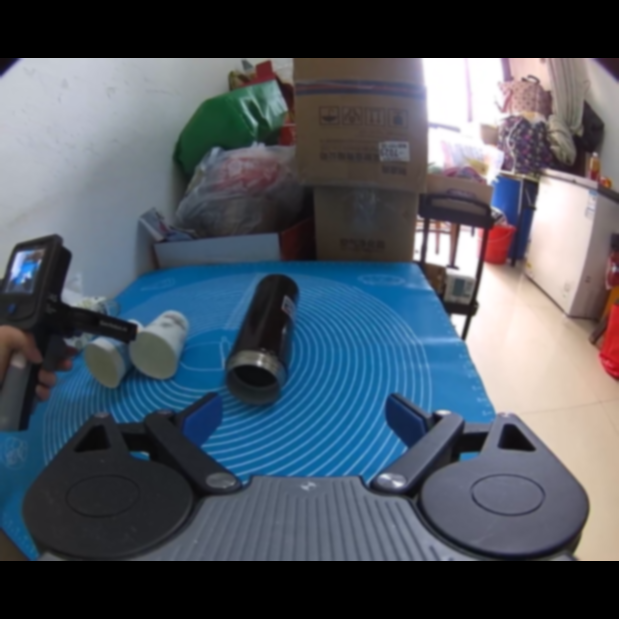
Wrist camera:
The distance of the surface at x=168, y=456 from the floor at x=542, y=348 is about 1454mm.
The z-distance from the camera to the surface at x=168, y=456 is 67mm.
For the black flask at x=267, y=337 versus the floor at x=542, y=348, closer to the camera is the black flask.
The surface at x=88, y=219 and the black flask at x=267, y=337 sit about 511mm from each other.
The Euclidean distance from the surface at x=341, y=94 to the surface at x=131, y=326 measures 510mm.
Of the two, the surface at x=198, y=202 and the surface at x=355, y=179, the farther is the surface at x=198, y=202.
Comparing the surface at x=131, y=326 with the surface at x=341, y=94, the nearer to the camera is the surface at x=131, y=326.
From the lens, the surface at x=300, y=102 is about 418mm away.
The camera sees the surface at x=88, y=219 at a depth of 444mm.
